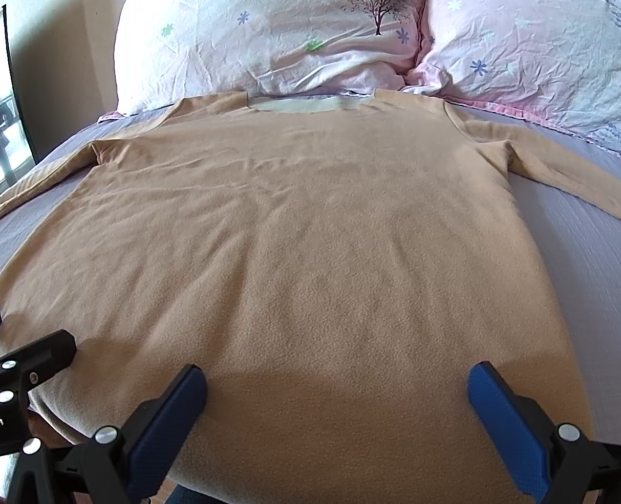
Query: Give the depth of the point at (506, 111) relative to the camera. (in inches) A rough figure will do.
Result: about 15 in
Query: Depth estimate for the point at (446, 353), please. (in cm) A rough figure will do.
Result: about 11 cm
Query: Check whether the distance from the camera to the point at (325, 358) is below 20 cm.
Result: yep
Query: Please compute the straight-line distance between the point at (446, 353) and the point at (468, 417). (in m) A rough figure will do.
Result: about 0.03 m
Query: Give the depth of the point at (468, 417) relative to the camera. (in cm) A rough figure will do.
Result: about 9 cm
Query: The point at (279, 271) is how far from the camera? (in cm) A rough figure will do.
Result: about 16 cm
